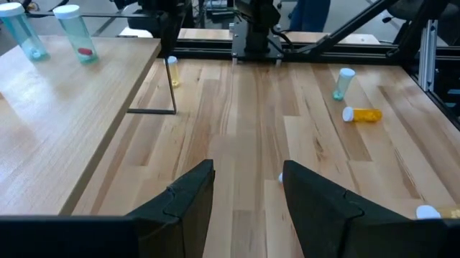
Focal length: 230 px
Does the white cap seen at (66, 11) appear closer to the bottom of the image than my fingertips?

no

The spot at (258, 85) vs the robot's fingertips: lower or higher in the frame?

higher

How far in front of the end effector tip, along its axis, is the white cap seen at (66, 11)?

about 181mm

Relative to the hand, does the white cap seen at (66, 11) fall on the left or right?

left

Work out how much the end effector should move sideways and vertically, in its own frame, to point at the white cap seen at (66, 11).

left: 189mm, up: 92mm

